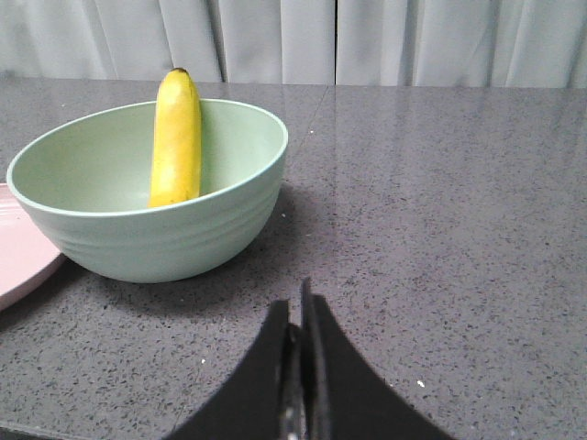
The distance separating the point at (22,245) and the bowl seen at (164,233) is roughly 201 millimetres.
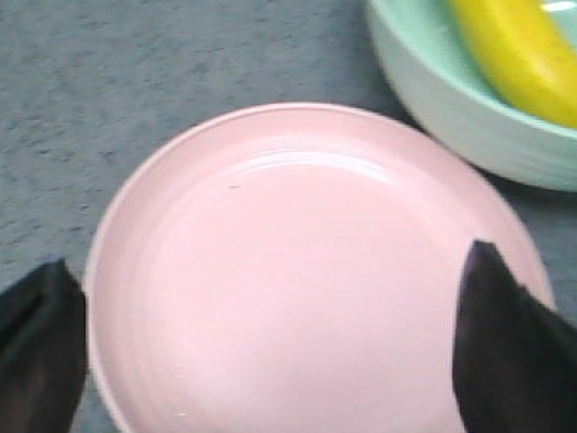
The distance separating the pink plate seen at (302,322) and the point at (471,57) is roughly 179 millimetres.
